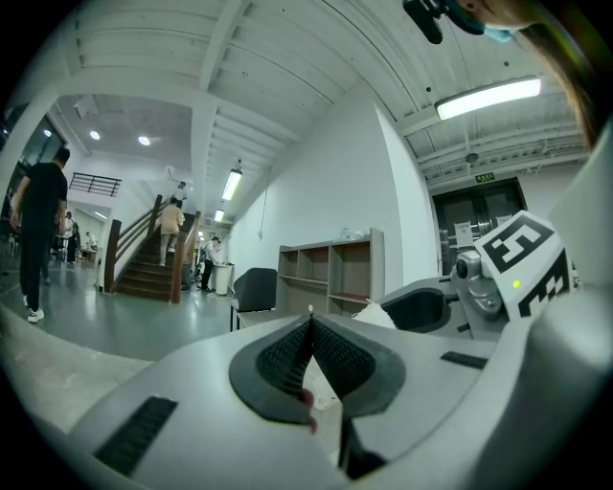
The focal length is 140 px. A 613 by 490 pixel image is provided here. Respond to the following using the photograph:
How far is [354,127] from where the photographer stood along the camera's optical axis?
0.906m

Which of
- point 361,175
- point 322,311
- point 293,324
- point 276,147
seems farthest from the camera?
point 276,147

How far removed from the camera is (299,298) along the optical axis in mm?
1150

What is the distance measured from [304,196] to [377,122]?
33.26 inches

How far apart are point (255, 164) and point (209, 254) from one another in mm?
2571

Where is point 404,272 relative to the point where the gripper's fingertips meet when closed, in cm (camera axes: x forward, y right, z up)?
(47.5, 43.4, -8.0)

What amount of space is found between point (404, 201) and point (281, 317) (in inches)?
46.55

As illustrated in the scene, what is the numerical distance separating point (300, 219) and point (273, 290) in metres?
0.720

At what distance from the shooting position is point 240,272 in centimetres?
285.8

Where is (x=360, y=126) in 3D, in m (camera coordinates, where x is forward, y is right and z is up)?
(0.865, 0.389, 0.860)

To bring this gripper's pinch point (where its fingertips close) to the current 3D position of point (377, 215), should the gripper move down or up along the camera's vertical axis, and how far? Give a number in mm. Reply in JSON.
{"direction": "up", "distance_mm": 198}

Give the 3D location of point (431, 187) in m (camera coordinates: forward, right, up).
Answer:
(2.135, 2.322, 1.057)

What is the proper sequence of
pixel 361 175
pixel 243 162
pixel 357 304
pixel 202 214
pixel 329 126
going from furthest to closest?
pixel 202 214
pixel 243 162
pixel 329 126
pixel 361 175
pixel 357 304

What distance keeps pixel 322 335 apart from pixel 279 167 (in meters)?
2.286

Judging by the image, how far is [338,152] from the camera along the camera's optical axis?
3.336 feet

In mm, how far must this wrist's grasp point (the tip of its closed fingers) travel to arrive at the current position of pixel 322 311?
927

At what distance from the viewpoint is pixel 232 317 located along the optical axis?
141.1cm

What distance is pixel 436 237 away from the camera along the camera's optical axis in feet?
6.557

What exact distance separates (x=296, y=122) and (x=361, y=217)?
154.3 centimetres

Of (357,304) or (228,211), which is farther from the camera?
(228,211)

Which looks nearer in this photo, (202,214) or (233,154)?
(233,154)

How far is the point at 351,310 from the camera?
760 millimetres

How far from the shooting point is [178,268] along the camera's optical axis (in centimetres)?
207.0

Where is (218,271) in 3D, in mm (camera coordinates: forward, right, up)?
(3214, -2186, -694)

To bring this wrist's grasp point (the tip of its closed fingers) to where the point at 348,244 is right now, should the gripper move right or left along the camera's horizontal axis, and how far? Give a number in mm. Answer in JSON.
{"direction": "right", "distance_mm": 204}

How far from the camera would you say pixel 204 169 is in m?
2.129

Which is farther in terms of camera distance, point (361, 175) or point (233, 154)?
point (233, 154)
